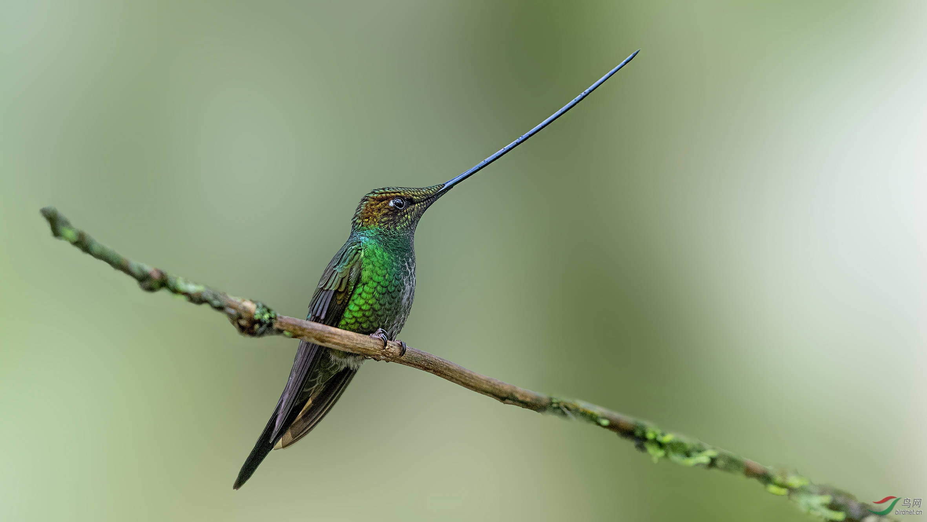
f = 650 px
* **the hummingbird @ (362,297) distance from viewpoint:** 23 centimeters
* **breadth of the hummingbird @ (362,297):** 4 centimeters
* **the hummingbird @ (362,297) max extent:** 21 centimeters
